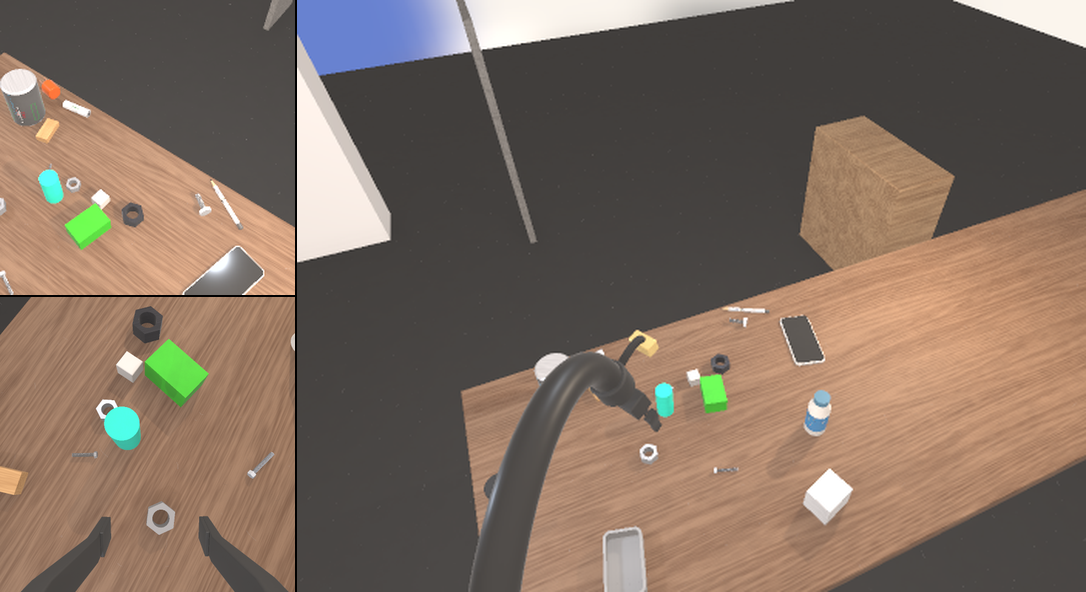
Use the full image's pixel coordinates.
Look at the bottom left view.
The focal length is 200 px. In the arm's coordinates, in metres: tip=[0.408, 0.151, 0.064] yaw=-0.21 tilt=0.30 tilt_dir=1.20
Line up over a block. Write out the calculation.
Block: at (174, 372)
Where the gripper would land: (151, 508)
Error right in the picture ≈ 0.027 m
Error up in the picture ≈ 0.166 m
Picture right, in the arm's axes = (cos(yaw), sin(yaw)) = (cos(-0.21), sin(-0.21)) = (0.978, -0.208)
Picture up, in the arm's axes = (-sin(yaw), cos(yaw)) = (0.208, 0.978)
Move = error right * picture right + error up * picture up = 0.027 * (0.978, -0.208) + 0.166 * (0.208, 0.978) = (0.061, 0.157) m
Target = tip + move = (0.408, 0.151) + (0.061, 0.157) = (0.469, 0.308) m
Length of the move = sqrt(0.061^2 + 0.157^2) = 0.168 m
Already lined up (within 0.02 m)? 0.168 >= 0.02, so no
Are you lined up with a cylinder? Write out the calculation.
Cylinder: at (123, 427)
Where the gripper would land: (151, 508)
Error right in the picture ≈ -0.030 m
Error up in the picture ≈ 0.086 m
Picture right, in the arm's axes = (cos(yaw), sin(yaw)) = (cos(-0.21), sin(-0.21)) = (0.978, -0.208)
Picture up, in the arm's axes = (-sin(yaw), cos(yaw)) = (0.208, 0.978)
Move = error right * picture right + error up * picture up = -0.030 * (0.978, -0.208) + 0.086 * (0.208, 0.978) = (-0.011, 0.090) m
Target = tip + move = (0.408, 0.151) + (-0.011, 0.090) = (0.397, 0.241) m
Length of the move = sqrt((-0.011)^2 + 0.090^2) = 0.091 m
Lined up (within 0.02 m)? 0.091 >= 0.02, so no
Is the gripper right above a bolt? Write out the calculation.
Bolt: at (85, 454)
Where the gripper would land: (151, 508)
Error right in the picture ≈ -0.083 m
Error up in the picture ≈ 0.065 m
Picture right, in the arm's axes = (cos(yaw), sin(yaw)) = (cos(-0.21), sin(-0.21)) = (0.978, -0.208)
Picture up, in the arm's axes = (-sin(yaw), cos(yaw)) = (0.208, 0.978)
Move = error right * picture right + error up * picture up = -0.083 * (0.978, -0.208) + 0.065 * (0.208, 0.978) = (-0.068, 0.081) m
Target = tip + move = (0.408, 0.151) + (-0.068, 0.081) = (0.340, 0.232) m
Length of the move = sqrt((-0.068)^2 + 0.081^2) = 0.106 m
Lined up (within 0.02 m)? 0.106 >= 0.02, so no
